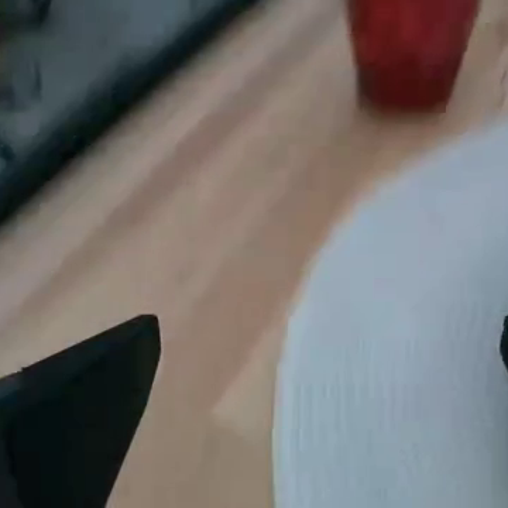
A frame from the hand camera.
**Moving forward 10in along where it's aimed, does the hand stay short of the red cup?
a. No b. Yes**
a

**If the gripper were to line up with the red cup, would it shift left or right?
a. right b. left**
a

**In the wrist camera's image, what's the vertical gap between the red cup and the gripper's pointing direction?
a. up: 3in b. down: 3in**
a

